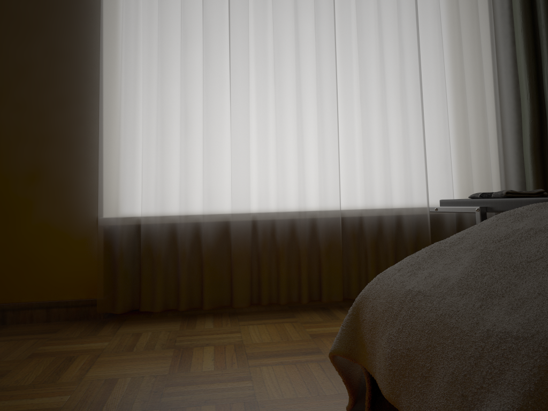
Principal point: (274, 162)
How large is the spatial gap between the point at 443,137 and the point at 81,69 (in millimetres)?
1860

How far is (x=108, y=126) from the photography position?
88.3 inches

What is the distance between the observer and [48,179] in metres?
2.26

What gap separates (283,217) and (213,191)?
0.36 metres

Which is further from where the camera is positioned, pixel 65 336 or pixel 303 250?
pixel 303 250

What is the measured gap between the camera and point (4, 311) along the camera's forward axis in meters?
2.18

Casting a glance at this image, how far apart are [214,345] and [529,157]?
1.81 meters

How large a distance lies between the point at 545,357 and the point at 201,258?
6.12ft

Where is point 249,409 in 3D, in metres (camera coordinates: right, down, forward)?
(-0.06, 0.63, 1.21)

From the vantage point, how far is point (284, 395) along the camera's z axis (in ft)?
4.26

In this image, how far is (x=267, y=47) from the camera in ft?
7.79

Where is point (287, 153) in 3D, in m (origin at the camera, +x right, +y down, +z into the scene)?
(0.07, -0.05, 2.35)

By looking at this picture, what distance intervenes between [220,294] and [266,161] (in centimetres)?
67

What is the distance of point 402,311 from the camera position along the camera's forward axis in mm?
840

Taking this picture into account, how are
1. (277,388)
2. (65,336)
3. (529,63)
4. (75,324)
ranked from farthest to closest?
(529,63) → (75,324) → (65,336) → (277,388)

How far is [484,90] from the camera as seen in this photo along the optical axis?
2479 mm

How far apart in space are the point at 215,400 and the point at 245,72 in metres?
1.51

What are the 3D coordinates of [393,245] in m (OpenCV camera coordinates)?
(0.59, 0.41, 2.35)

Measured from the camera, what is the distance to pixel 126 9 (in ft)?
7.46

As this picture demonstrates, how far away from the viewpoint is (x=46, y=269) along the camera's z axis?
87.7 inches

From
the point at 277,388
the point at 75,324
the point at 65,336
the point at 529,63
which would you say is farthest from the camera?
the point at 529,63

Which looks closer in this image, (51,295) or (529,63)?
(51,295)

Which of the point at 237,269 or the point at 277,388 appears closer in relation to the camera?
the point at 277,388
